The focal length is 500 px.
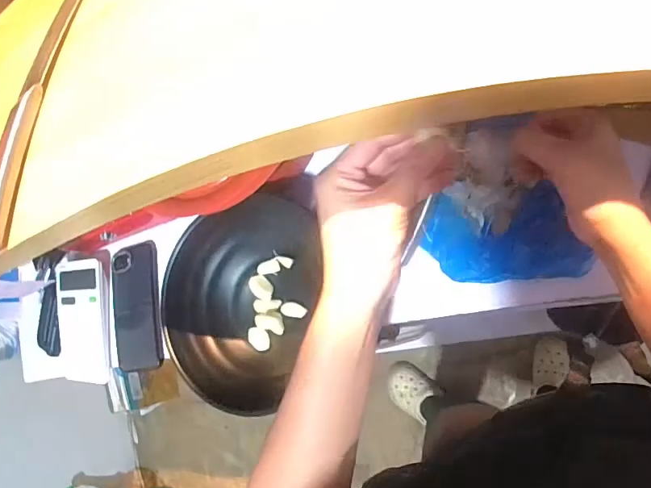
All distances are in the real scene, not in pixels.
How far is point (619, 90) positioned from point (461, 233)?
21.9cm

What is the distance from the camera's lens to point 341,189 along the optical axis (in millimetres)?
310

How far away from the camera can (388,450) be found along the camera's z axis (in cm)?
127.0

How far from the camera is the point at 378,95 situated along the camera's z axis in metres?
0.223

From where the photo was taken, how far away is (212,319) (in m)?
0.504

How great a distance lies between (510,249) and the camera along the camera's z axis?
38.0cm

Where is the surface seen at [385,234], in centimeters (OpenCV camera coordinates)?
(3.6, -0.6, 29.5)

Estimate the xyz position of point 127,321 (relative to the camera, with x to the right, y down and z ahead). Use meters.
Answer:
(-0.248, 0.082, 0.576)

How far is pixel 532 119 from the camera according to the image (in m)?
0.312

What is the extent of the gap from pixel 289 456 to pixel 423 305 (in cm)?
19.2

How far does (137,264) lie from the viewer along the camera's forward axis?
0.585 m

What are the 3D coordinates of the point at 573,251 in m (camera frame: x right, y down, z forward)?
(0.192, 0.001, 0.355)

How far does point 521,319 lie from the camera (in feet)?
3.208

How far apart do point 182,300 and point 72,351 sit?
0.840 ft

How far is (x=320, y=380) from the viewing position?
31.1cm
